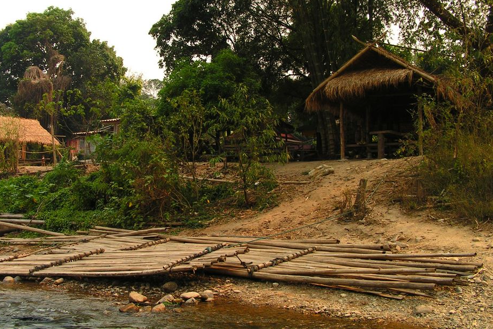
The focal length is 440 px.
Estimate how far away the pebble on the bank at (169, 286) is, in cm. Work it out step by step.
Opposite edges: (161, 287), (177, 287)
True size ≈ 17.4 cm
Size in the image = 177 - 161 = 16 px
Distance = focal length × true size / size in the image = 440 × 17.4 / 16 = 478.5 cm
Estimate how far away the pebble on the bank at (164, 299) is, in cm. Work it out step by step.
Opposite edges: (155, 303), (174, 300)
True size ≈ 18.6 cm
Size in the image = √((174 - 155)² + (303 - 300)²) = 19 px
Distance = focal length × true size / size in the image = 440 × 18.6 / 19 = 430.7 cm
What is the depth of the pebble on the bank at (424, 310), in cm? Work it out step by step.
Opposite edges: (414, 309), (433, 309)
True size ≈ 15.9 cm
Size in the image = 433 - 414 = 19 px
Distance = focal length × true size / size in the image = 440 × 15.9 / 19 = 368.2 cm
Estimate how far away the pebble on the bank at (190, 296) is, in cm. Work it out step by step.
Opposite edges: (179, 296), (199, 294)
True size ≈ 19.7 cm
Size in the image = √((199 - 179)² + (296 - 294)²) = 20 px
Distance = focal length × true size / size in the image = 440 × 19.7 / 20 = 433.4 cm
